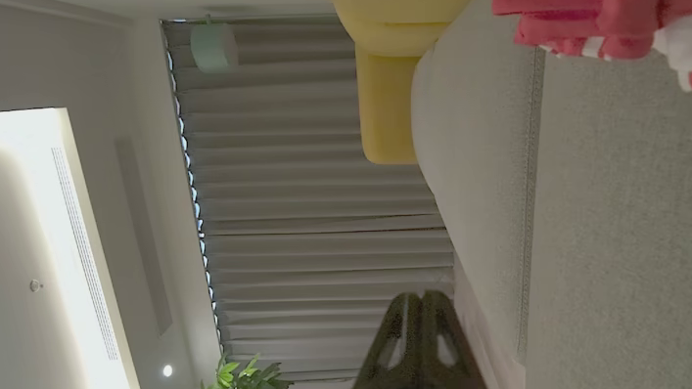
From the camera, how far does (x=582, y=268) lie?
0.842ft

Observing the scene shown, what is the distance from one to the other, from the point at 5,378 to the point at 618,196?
292.0 centimetres

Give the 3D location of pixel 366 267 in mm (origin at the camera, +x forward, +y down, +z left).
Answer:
(3876, 586, -164)

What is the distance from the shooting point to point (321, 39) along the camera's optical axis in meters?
3.538

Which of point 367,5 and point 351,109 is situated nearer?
point 367,5

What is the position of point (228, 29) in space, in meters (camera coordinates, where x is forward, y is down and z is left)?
(3.133, -0.955, 0.674)

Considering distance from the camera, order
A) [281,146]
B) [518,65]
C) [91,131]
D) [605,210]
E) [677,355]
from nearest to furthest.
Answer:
[677,355] < [605,210] < [518,65] < [91,131] < [281,146]

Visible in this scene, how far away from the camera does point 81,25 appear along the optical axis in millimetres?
3222

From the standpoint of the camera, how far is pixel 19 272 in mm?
2581

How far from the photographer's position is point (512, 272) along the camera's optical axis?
0.596 m

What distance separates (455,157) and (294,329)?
341.6 cm

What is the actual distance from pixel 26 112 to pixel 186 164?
46.20 inches

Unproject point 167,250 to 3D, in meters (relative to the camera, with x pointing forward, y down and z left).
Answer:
(3.927, 0.448, 1.363)

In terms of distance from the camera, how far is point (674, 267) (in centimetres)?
17.1

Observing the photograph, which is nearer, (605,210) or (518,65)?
(605,210)

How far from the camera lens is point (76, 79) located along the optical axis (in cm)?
313.8

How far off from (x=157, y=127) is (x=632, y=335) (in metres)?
3.848

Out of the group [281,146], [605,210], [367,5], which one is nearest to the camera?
[605,210]

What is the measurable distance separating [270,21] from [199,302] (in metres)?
2.189

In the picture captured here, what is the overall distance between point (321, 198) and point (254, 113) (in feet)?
2.488

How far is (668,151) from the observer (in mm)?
180

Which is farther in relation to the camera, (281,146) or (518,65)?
(281,146)

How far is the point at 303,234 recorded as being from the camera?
386.4 cm
